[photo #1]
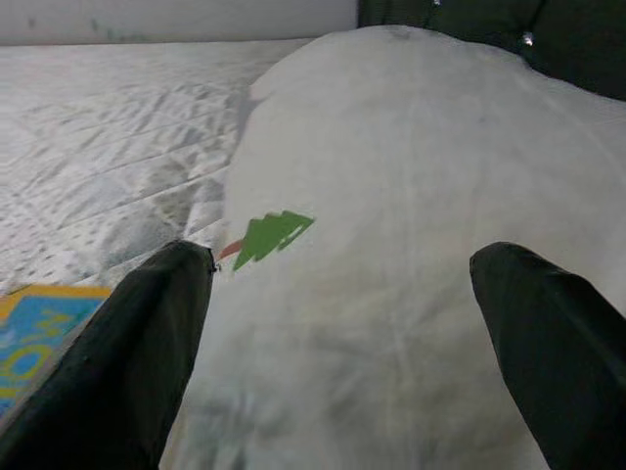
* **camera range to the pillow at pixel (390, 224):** 200 millimetres
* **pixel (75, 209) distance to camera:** 492 millimetres
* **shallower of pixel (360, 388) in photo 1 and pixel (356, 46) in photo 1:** pixel (360, 388) in photo 1
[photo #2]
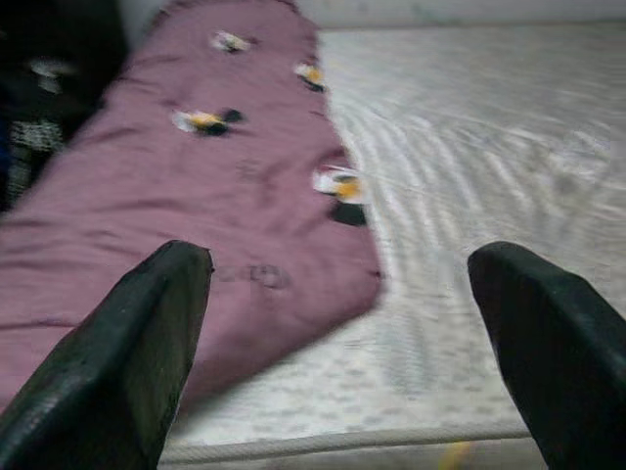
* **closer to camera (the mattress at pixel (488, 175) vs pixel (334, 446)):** pixel (334, 446)
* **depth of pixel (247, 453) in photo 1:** 198 millimetres
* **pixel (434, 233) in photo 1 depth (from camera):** 190 millimetres
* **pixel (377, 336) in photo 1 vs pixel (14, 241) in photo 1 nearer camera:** pixel (377, 336) in photo 1
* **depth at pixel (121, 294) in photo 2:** 69 millimetres
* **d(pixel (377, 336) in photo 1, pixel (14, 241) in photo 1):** 441 millimetres
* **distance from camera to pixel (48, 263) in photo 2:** 473 millimetres
